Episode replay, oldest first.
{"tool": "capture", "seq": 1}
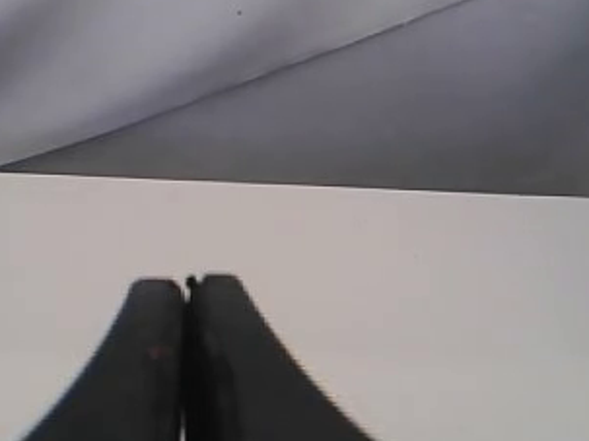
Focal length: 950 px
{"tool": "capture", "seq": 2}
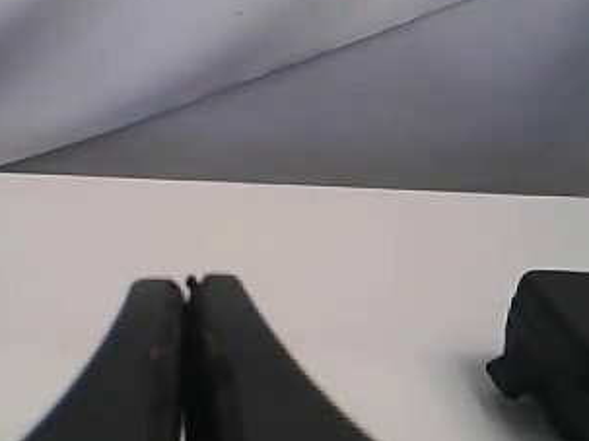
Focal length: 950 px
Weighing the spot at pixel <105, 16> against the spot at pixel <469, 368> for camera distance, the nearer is the spot at pixel <469, 368>.
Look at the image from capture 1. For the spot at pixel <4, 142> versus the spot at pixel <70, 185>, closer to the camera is the spot at pixel <70, 185>.
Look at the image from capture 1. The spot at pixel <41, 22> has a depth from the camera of 32.2 inches.
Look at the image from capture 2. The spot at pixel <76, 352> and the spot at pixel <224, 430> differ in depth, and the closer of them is the spot at pixel <224, 430>.
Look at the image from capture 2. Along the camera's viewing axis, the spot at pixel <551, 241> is 27.7 inches out.
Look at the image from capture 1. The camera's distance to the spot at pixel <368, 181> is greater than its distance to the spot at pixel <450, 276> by 14.5 inches.
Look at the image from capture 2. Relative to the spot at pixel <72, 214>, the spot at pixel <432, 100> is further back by 12.2 inches.
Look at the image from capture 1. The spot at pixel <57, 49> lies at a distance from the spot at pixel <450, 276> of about 16.4 inches.
